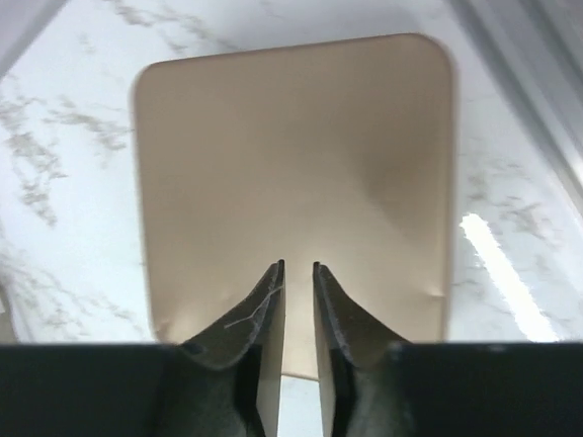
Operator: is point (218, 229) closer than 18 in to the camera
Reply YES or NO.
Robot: YES.
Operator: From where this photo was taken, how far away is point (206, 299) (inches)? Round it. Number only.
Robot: 9
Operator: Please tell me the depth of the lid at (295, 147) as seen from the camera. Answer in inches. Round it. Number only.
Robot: 8
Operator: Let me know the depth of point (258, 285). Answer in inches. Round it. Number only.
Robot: 5
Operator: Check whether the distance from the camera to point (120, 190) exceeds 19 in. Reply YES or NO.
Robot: NO.
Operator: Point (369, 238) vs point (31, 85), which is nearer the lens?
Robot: point (369, 238)
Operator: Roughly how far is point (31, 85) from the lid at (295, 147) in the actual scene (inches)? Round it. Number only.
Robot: 11
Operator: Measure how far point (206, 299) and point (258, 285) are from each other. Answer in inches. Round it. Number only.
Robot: 5
